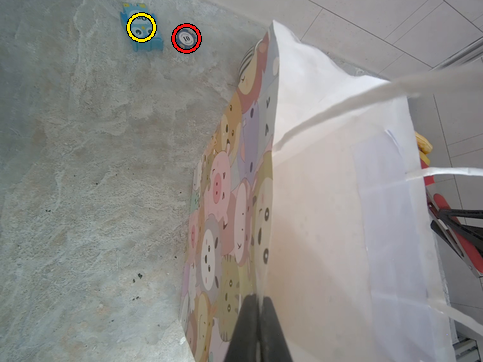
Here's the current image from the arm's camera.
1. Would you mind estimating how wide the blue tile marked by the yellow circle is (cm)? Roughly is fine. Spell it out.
Five centimetres
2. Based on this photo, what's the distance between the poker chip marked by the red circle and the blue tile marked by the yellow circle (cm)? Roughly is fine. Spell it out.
Eight centimetres
